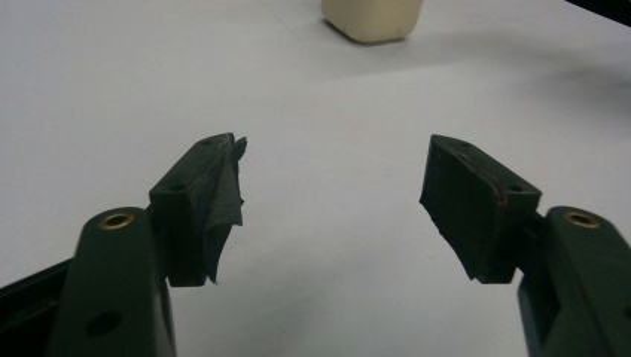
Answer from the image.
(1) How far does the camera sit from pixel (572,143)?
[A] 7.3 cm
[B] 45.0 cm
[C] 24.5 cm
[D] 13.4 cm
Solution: [C] 24.5 cm
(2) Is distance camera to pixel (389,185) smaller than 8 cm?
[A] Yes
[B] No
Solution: [B] No
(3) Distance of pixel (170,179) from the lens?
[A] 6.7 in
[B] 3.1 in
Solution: [B] 3.1 in
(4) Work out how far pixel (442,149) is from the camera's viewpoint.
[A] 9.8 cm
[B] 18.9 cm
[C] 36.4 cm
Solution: [A] 9.8 cm
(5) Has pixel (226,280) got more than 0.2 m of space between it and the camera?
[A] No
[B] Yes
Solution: [A] No
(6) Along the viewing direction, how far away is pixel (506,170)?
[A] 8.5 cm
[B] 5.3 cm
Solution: [A] 8.5 cm
